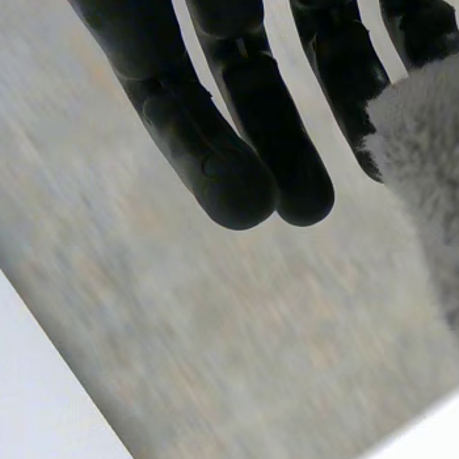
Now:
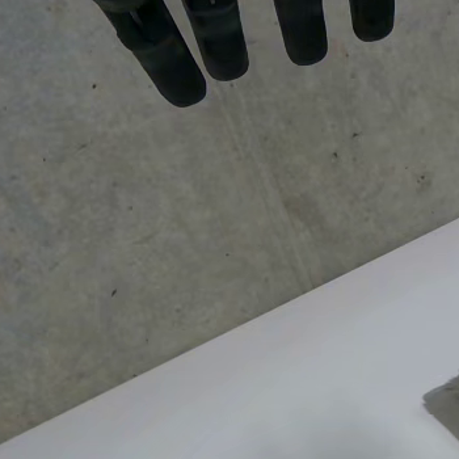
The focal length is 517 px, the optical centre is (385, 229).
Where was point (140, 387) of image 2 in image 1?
[443, 419]
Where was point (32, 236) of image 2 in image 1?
[338, 303]
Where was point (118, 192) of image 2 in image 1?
[394, 255]
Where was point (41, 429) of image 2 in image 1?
out of view
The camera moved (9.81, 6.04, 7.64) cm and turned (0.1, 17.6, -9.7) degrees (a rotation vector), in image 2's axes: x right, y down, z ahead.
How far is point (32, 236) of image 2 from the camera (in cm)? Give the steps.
Same point in image 1: (338, 303)
Lens distortion: too large to triangulate
Depth by eye ≈ 53.6 cm
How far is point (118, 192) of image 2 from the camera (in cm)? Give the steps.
Same point in image 1: (394, 255)
Lens distortion: small
Without the rotation = (394, 255) rotated by (-0.1, -17.6, 9.7) degrees = (227, 244)
Parallax in x = 227 - 118 = 109 px
Pixels from centre = 227 - 385 = -158 px
Depth = (focal length × move right - pixels from centre × move ahead) / parallax = (517 × 9.81 - (-158) × 7.64) / 109 = (5071.77 - (-1207.12)) / 109 = 6278.89 / 109 = 57.6 cm
